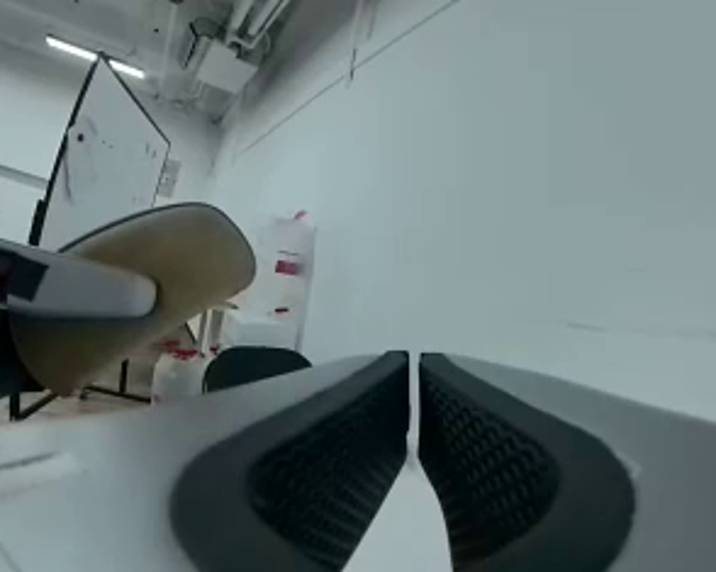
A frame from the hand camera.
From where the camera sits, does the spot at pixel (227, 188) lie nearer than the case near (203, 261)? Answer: no
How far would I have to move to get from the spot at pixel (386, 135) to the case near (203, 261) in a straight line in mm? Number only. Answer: 1205
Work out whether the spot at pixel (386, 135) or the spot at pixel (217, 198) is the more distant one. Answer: spot at pixel (217, 198)
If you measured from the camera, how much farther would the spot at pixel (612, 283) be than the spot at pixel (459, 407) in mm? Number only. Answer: 504
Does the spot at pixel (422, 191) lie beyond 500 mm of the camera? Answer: yes
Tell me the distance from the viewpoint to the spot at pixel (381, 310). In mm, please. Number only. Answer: 1209
